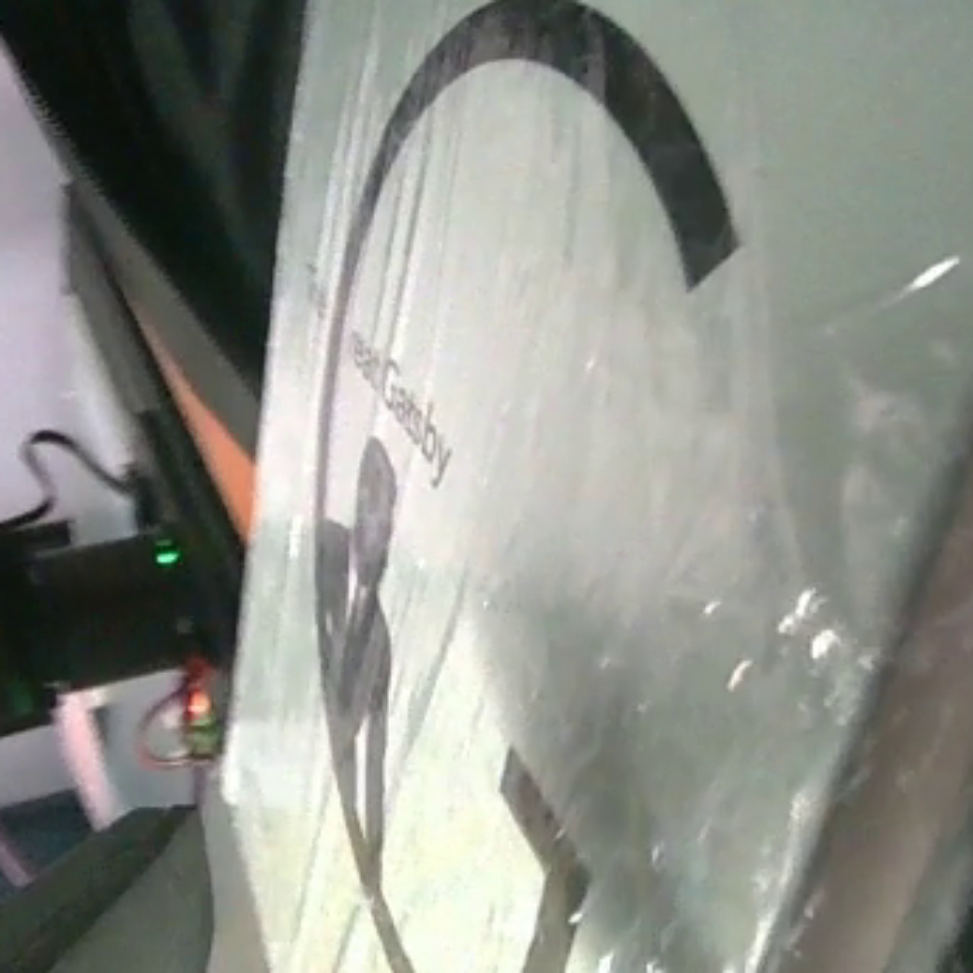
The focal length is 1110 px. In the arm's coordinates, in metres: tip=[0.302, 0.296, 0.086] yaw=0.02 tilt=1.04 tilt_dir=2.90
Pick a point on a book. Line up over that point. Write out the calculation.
Book: pixel (749, 226)
Going straight down, the gripper lands at: (539, 864)
Gap right in the picture ≈ 0.016 m
Gap up in the picture ≈ 0.055 m
Picture right, in the arm's axes = (cos(yaw), sin(yaw)) = (cos(0.02), sin(0.02)) = (1.000, 0.020)
Picture up, in the arm's axes = (-sin(yaw), cos(yaw)) = (-0.020, 1.000)
Move = gap right * picture right + gap up * picture up = 0.016 * (1.000, 0.020) + 0.055 * (-0.020, 1.000) = (0.015, 0.055) m
Goal = tip + move = (0.302, 0.296) + (0.015, 0.055) = (0.317, 0.351) m
Distance to move = sqrt(0.015^2 + 0.055^2) = 0.057 m
Lined up before the move (within 0.02 m)? 0.057 >= 0.02, so no
